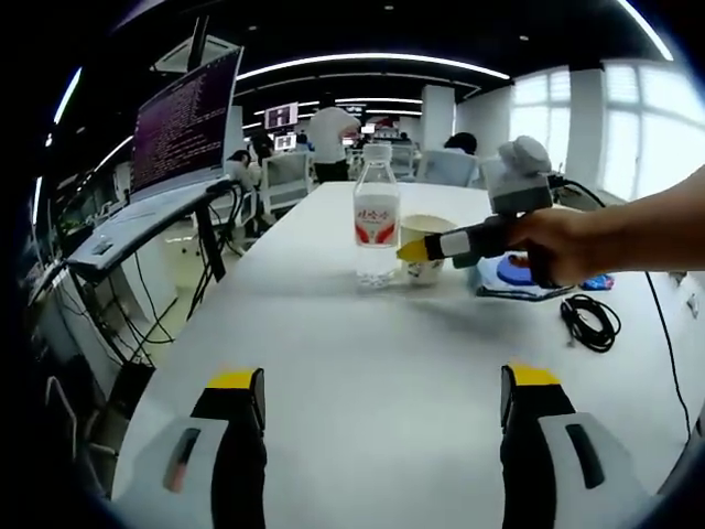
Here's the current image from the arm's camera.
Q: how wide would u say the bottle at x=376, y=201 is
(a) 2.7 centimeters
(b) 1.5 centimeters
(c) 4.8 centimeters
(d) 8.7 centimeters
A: c
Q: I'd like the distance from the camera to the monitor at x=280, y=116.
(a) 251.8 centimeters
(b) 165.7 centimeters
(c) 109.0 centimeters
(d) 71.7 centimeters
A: a
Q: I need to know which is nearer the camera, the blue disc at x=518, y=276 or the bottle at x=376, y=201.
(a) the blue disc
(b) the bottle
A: b
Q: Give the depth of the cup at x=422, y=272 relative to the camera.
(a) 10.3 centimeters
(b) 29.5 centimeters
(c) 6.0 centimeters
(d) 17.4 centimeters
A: b
